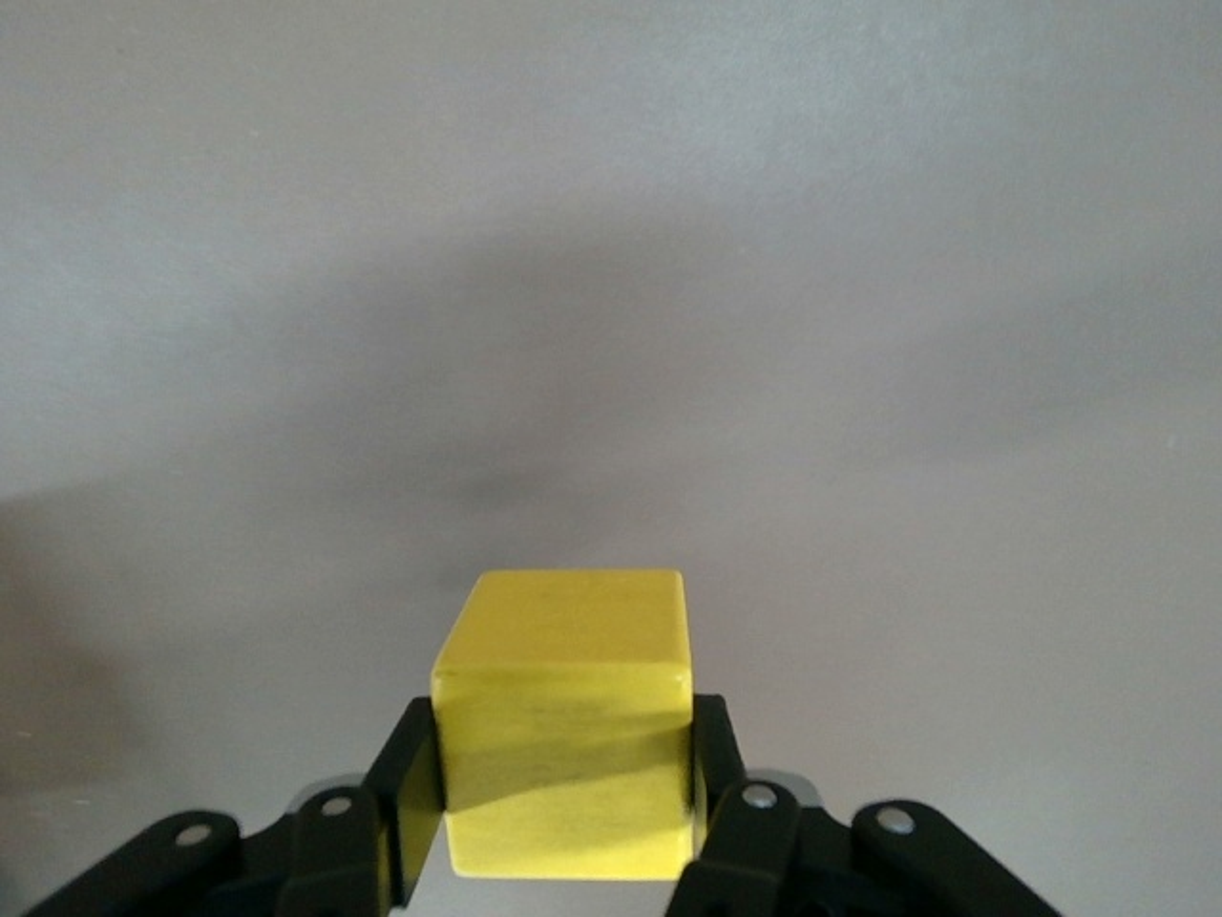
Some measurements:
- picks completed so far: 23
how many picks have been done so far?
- 23 picks
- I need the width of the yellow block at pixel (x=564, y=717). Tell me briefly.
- Side to side, the width of the yellow block at pixel (x=564, y=717) is about 5 centimeters.
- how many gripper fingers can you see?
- there are two gripper fingers.
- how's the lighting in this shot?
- a bit dim, with soft shadows
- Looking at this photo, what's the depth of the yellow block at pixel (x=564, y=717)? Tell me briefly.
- The depth of the yellow block at pixel (x=564, y=717) is 14 centimeters.
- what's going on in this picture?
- a black two-fingered gripper is holding a yellow block in front of a plain grey surface.
